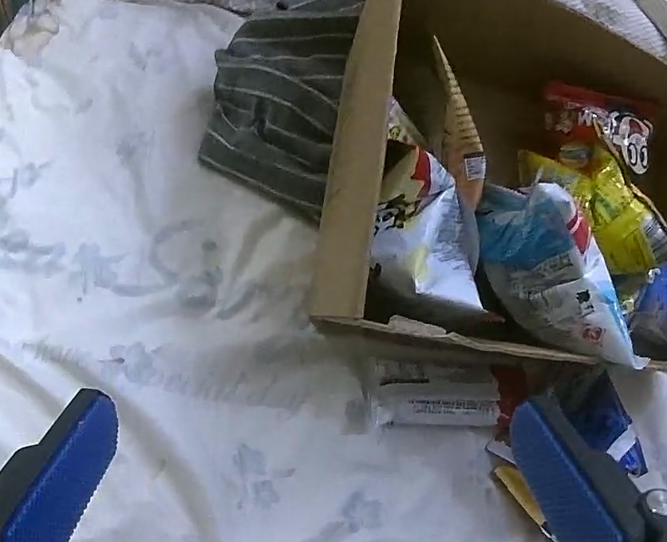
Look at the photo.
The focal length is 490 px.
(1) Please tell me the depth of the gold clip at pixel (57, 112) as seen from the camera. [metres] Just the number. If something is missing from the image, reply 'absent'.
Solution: absent
(2) please estimate depth for the spot at (578, 266)
[metres] Just the number.
Solution: 0.200
(3) please estimate depth for the blue packet at pixel (608, 427)
[metres] Just the number. If something is missing from the image, reply 'absent'.
Solution: 0.229
(4) Give a pixel on a grey striped garment, and its distance along the optical axis in metres. If something is missing from the image, reply 'absent'.
Solution: (286, 107), 0.280 m
